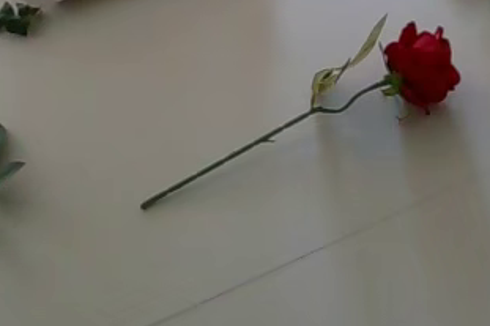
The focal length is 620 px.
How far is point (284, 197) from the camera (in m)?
0.584
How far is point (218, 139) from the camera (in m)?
0.646
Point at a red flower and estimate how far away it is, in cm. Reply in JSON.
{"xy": [418, 68], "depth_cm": 58.6}
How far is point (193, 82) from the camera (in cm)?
71.1
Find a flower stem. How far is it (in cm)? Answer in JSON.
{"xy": [315, 111], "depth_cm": 64.6}
